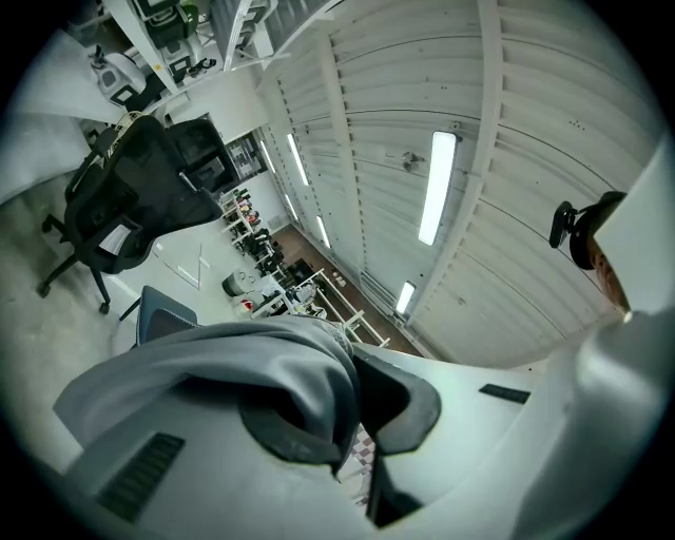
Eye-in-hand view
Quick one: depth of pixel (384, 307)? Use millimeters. 4678 mm
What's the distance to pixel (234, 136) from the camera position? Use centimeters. 326.9 cm
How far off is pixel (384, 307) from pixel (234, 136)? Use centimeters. 668.8 cm
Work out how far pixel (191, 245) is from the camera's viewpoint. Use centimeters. 200.5 cm
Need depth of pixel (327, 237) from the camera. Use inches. 207.0 in
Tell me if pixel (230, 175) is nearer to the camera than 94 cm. yes
